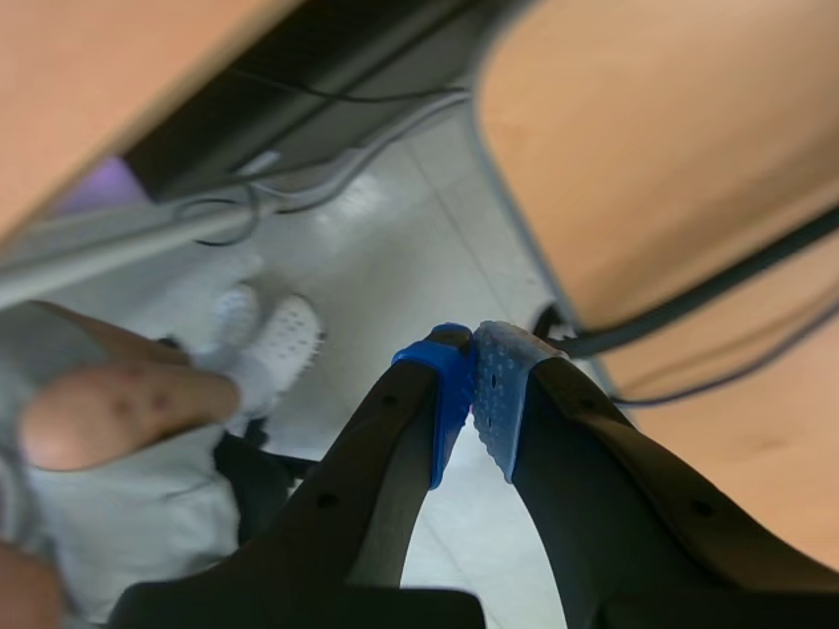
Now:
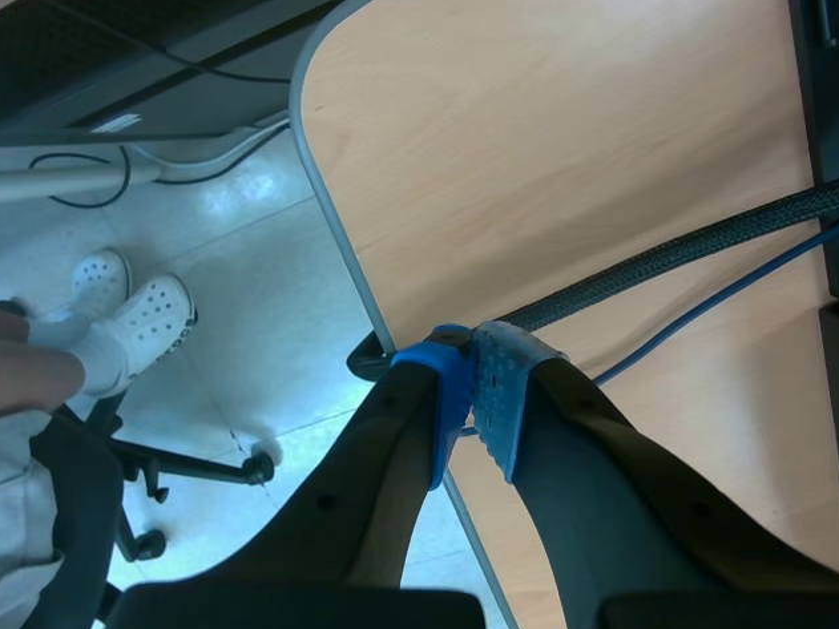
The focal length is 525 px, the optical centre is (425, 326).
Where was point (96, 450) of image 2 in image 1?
[264, 461]
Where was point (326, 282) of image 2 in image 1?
[442, 284]
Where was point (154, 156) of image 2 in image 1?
[274, 190]
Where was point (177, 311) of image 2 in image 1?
[309, 328]
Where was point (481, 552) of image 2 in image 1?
hidden
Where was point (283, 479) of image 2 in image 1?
hidden
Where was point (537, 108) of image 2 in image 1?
[714, 69]
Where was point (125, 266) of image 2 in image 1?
[258, 295]
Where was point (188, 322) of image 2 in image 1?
[320, 336]
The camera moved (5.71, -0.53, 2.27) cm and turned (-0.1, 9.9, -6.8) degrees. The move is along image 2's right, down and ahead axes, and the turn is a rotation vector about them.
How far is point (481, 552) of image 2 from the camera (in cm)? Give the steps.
In image 1: hidden, so can't triangulate
Depth ≈ 36.0 cm
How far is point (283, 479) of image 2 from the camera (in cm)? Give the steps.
In image 1: hidden, so can't triangulate
Depth ≈ 118.5 cm
